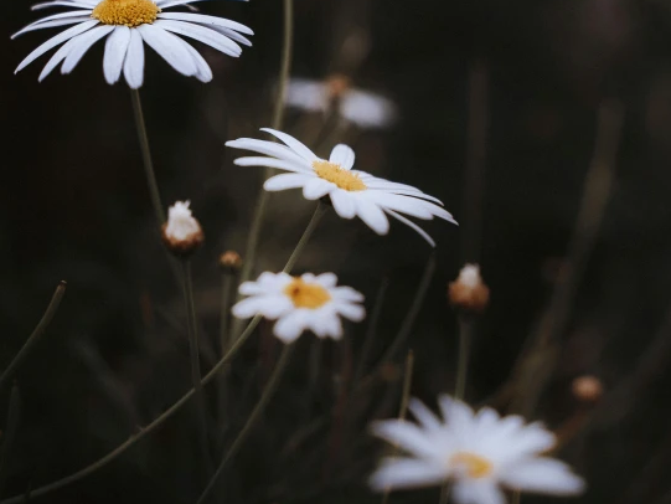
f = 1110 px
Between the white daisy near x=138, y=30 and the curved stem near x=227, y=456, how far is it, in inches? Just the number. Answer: 3.4
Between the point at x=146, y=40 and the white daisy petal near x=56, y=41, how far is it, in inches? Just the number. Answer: 0.7
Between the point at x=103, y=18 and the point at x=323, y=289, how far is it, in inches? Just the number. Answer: 2.8
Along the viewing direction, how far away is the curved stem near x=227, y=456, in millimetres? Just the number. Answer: 202
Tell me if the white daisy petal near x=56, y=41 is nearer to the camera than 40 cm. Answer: Yes.
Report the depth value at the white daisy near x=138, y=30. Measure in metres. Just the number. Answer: 0.222
